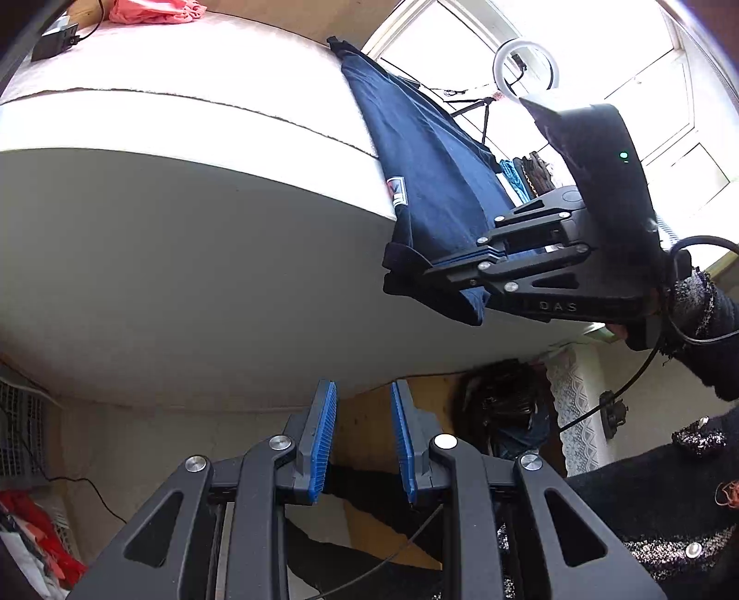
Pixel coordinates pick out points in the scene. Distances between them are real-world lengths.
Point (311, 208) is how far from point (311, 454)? Looks like 15 cm.
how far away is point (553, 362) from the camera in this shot Roughly 91 cm.
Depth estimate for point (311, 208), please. Its depth is about 17 cm.
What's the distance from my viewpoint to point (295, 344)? Somewhere near 39 cm.
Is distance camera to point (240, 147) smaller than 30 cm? yep
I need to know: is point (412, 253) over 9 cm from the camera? yep
